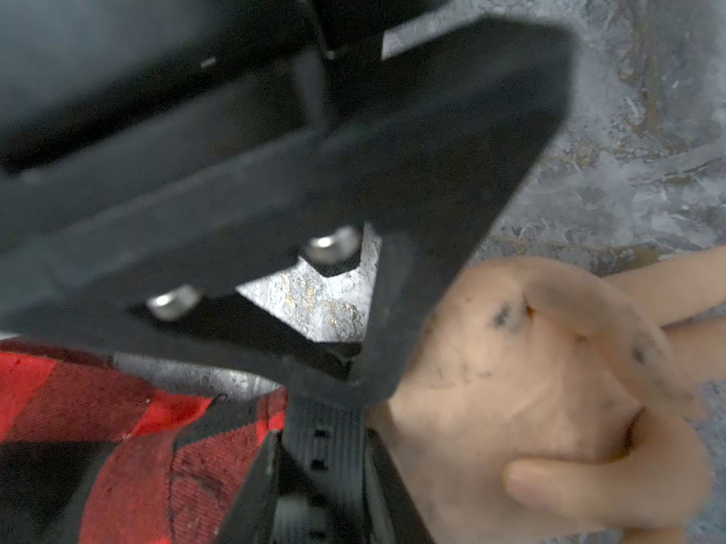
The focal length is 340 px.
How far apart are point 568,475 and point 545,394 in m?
0.021

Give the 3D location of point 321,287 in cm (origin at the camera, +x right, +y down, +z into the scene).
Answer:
(-2.1, 0.7, 15.7)

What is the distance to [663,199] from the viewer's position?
0.166 meters

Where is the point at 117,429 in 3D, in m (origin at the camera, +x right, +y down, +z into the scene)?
(-0.102, 0.061, 0.131)

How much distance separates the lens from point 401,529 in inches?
2.54

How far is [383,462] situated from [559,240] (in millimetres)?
129

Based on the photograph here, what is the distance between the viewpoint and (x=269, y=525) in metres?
0.070

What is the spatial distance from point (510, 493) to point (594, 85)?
0.164 metres

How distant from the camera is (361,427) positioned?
0.094 metres

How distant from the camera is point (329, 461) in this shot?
8.9 centimetres

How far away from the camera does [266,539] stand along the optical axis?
0.066 m

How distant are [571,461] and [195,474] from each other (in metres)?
0.122

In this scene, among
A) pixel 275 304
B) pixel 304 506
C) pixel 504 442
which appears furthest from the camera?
pixel 275 304

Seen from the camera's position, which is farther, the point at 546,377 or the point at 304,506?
the point at 546,377

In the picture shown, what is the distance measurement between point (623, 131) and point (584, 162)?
0.021 meters

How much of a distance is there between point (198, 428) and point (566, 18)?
229 millimetres

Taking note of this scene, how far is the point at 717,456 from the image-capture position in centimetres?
16.4

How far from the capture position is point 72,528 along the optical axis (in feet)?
0.376

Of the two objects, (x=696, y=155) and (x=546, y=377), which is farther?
(x=696, y=155)

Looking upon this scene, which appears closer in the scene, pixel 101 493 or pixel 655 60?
pixel 101 493

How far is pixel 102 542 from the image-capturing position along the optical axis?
11.2 cm

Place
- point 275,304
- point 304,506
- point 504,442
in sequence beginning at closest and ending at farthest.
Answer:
1. point 304,506
2. point 504,442
3. point 275,304

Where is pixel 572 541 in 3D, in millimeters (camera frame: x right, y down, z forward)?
(87, 106, 160)
